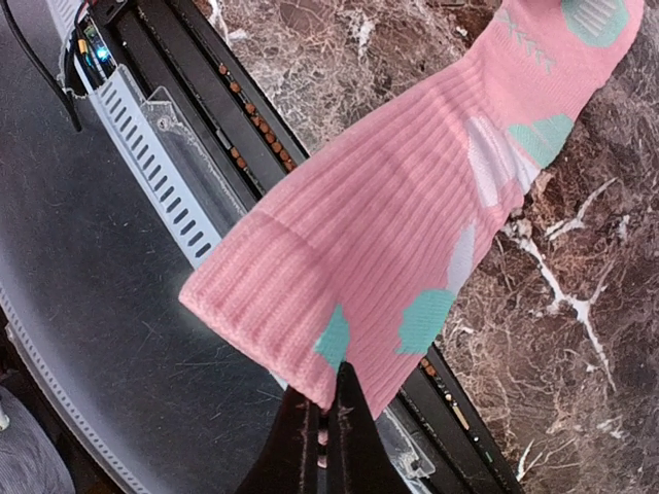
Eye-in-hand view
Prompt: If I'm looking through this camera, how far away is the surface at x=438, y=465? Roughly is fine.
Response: 11 inches.

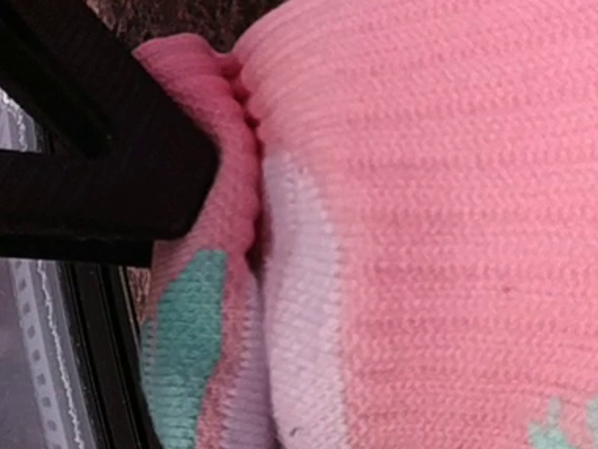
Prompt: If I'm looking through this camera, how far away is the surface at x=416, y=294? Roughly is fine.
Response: 2 inches.

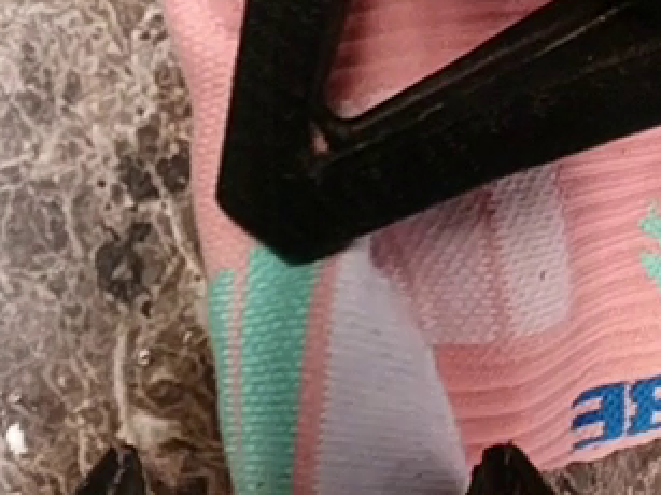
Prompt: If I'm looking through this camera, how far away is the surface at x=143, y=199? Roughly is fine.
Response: 4 inches.

